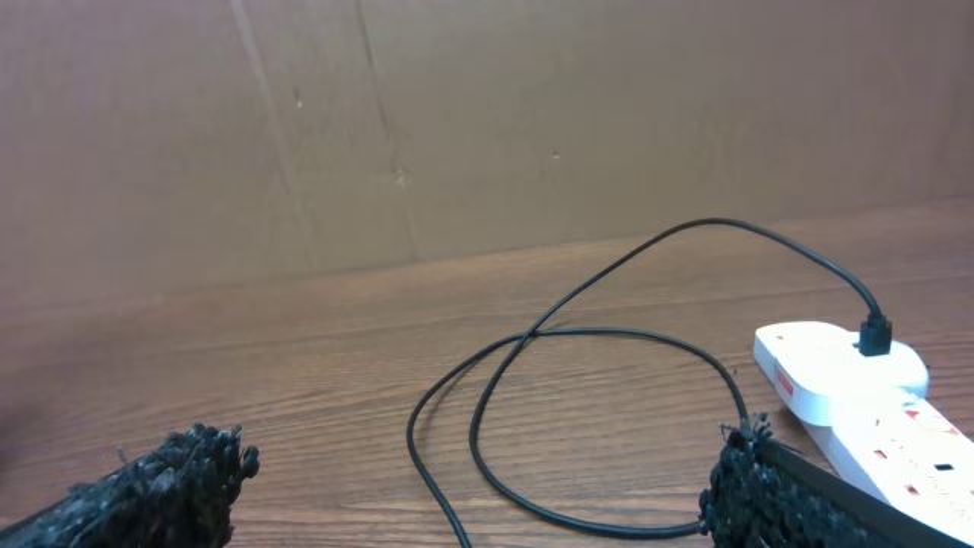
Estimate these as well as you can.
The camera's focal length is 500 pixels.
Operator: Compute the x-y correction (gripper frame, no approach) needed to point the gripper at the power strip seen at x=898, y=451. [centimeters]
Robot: 21.7 centimetres right, then 12.1 centimetres down
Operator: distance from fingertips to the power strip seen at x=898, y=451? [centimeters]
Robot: 27.8 centimetres
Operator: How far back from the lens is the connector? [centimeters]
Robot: 26.7 centimetres
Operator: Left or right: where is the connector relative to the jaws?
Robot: right
